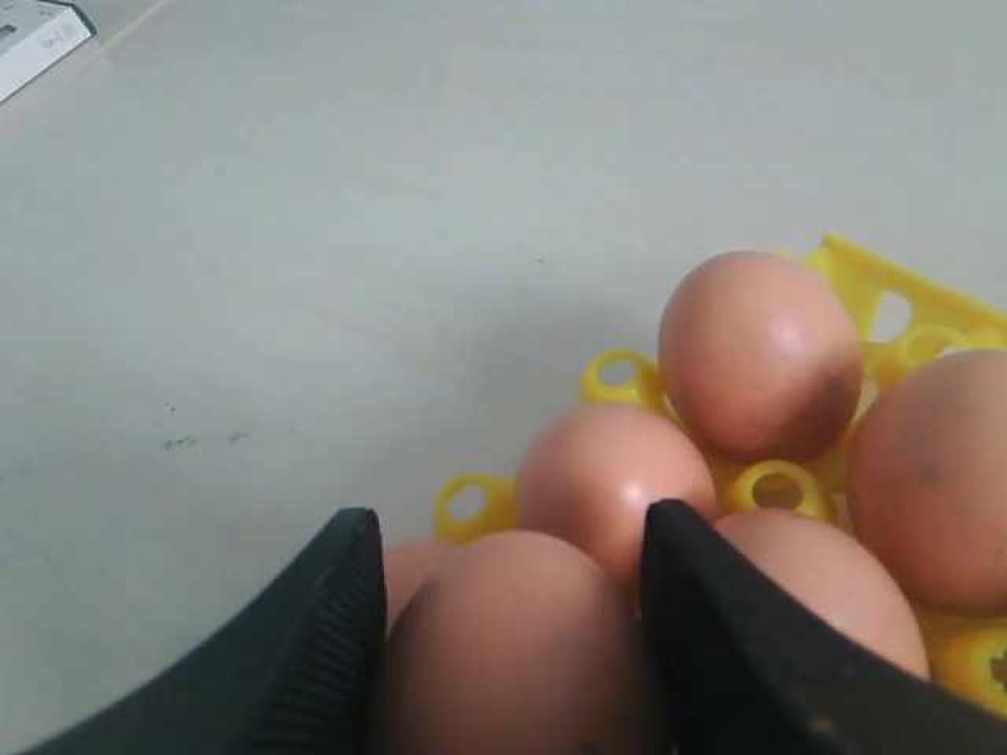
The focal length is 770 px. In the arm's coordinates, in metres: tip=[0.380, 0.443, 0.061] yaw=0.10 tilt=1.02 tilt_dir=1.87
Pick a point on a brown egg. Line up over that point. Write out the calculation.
Brown egg: pixel (513, 647)
Spot straight below the gripper: (511, 564)
Gap right in the image: about 0.006 m
Gap up in the image: about -0.019 m
Image right, in the arm's axes = (cos(yaw), sin(yaw)) = (cos(0.10), sin(0.10)) = (0.995, 0.100)
Image up, in the arm's axes = (-sin(yaw), cos(yaw)) = (-0.100, 0.995)
Move = gap right * image right + gap up * image up = 0.006 * (0.995, 0.100) + (-0.019) * (-0.100, 0.995) = (0.008, -0.018) m
Target = tip + move = (0.380, 0.443) + (0.008, -0.018) = (0.388, 0.425) m
Length of the move = sqrt(0.008^2 + (-0.018)^2) = 0.01970 m
Lined up before moving (within 0.02 m)? 0.01970 < 0.02, so yes
